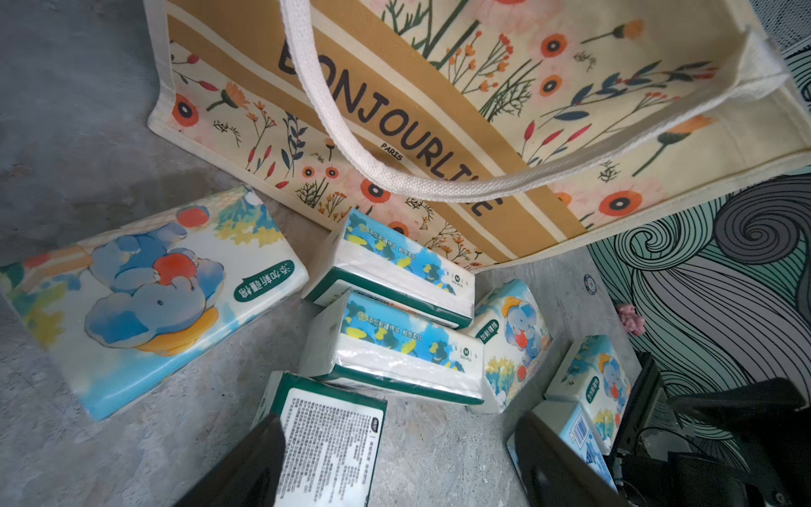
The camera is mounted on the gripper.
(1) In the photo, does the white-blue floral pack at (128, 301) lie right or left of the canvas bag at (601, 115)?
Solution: left
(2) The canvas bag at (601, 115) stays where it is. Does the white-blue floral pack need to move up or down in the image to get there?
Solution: up
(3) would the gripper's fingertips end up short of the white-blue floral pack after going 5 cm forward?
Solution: yes
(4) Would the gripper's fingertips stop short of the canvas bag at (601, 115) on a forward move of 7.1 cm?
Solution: yes
